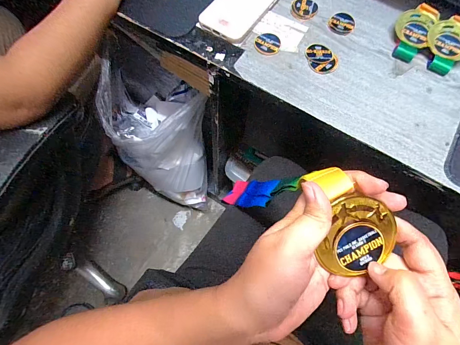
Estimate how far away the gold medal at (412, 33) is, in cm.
41.8
